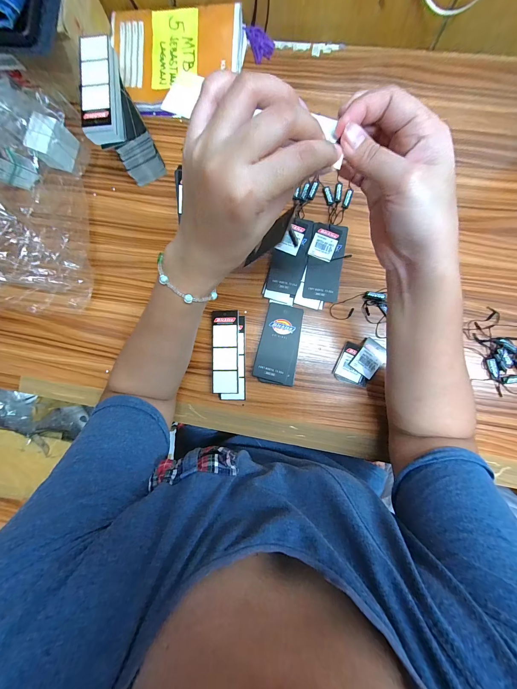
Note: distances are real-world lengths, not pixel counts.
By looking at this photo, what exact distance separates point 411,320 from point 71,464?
30.6 cm

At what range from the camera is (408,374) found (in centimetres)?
25.5

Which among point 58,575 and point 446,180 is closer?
point 58,575

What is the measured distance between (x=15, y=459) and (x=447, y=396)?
0.580 metres

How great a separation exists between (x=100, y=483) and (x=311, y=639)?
167mm

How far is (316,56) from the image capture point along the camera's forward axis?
0.400m

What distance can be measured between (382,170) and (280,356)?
24.6 centimetres

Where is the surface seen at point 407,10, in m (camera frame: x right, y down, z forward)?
(0.211, -0.474, 0.365)

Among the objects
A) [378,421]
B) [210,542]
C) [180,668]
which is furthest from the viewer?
[378,421]

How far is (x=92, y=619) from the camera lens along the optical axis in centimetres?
12.8

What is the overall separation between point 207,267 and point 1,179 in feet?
1.461

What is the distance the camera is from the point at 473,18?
36.3 centimetres

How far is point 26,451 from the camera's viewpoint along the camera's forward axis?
39.1 centimetres

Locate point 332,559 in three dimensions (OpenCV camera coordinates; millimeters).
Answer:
(49, 142, 171)

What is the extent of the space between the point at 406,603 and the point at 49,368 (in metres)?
0.495

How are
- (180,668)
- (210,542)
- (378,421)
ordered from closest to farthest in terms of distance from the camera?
(180,668), (210,542), (378,421)

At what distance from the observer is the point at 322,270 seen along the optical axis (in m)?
0.374

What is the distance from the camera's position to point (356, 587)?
0.155 metres

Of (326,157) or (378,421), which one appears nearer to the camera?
(326,157)

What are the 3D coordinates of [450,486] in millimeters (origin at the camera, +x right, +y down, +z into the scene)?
(163, 120, 219)

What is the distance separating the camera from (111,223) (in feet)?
1.365

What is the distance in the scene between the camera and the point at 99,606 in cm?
13.3
